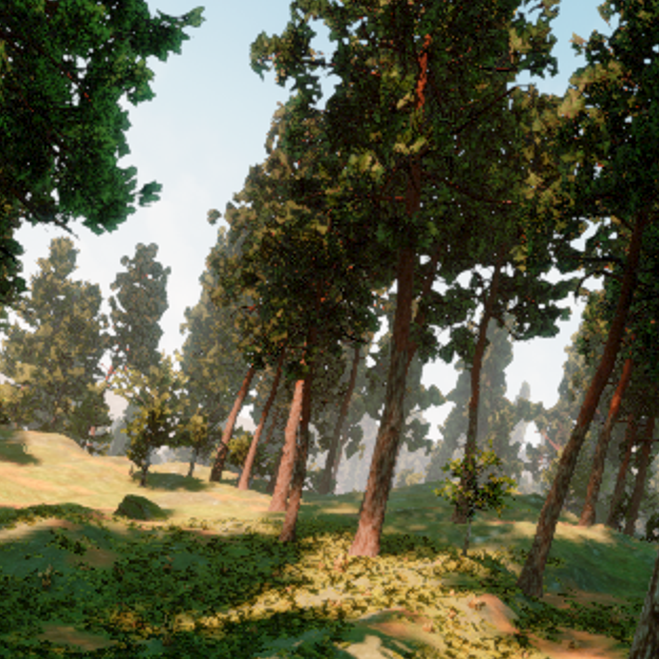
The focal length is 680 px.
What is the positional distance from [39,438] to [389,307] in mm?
36739

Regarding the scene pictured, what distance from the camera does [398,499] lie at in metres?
58.5

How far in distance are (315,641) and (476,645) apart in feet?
16.1

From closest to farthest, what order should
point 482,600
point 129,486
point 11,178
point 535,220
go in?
point 482,600 → point 535,220 → point 11,178 → point 129,486

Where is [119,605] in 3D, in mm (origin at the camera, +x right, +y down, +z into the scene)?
(-7651, 10084, 23257)

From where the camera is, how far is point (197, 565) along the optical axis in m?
28.5

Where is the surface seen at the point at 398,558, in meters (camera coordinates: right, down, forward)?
(3.45, 11.53, 32.04)

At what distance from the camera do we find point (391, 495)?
6311cm

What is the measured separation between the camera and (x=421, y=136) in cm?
3119

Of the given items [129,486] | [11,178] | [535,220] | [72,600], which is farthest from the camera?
[129,486]

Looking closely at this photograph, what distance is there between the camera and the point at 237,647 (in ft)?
57.3

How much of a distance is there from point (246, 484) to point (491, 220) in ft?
89.9

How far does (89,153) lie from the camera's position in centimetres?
2128

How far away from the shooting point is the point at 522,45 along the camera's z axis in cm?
3884

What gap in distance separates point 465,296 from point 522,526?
57.0ft

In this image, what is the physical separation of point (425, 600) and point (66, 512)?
20.1 meters

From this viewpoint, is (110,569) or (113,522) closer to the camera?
(110,569)

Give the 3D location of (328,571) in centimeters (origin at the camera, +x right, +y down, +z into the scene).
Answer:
(-3, 1081, 2845)

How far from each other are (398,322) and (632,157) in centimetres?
1242

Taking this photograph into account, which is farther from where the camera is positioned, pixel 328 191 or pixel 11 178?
pixel 11 178

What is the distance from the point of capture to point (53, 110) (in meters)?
22.3

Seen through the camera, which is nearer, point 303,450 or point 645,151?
point 645,151

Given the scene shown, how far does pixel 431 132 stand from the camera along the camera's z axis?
3182cm
